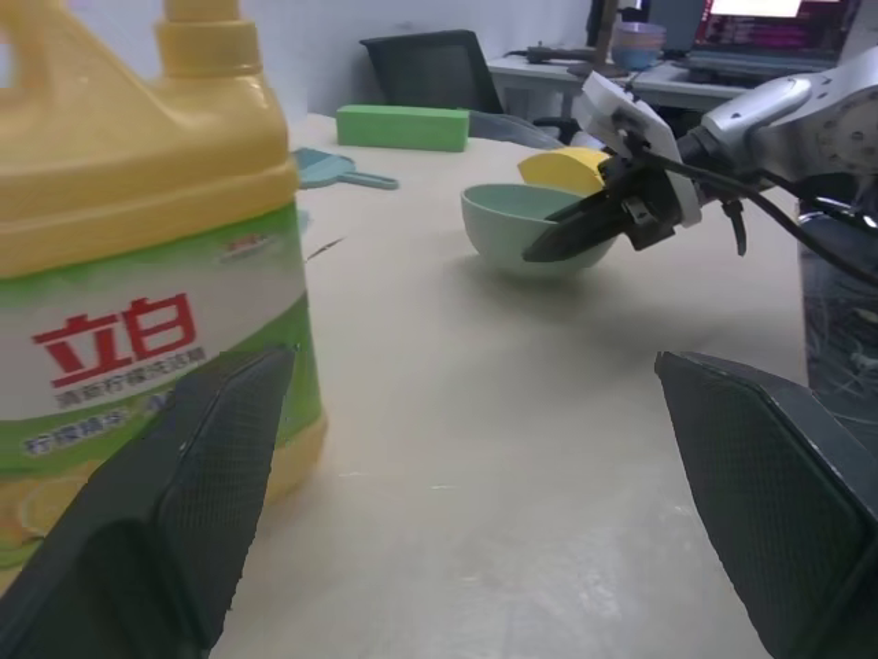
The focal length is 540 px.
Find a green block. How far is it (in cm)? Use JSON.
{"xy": [434, 131], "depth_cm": 77.6}
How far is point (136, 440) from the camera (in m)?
0.067
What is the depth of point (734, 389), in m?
0.078
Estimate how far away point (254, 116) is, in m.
0.164
